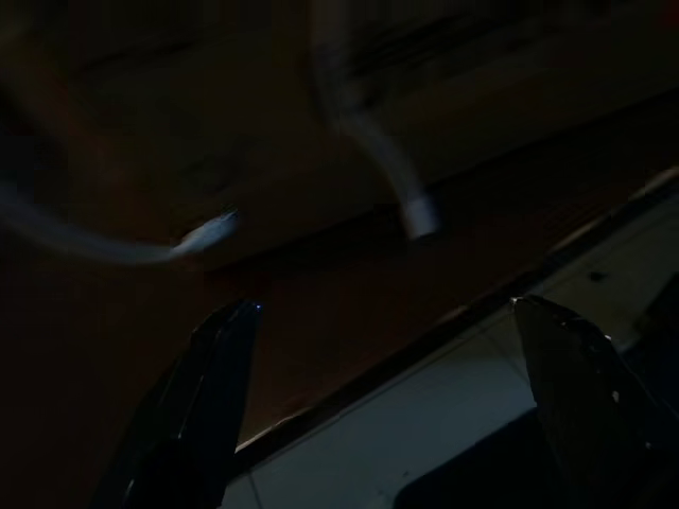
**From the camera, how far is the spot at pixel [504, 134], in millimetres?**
250

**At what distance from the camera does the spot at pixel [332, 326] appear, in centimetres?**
21.4

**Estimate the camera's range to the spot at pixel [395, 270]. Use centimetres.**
22.9

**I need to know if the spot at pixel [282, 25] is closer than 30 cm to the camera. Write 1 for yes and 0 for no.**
1

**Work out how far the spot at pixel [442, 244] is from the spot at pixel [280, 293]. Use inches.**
3.6

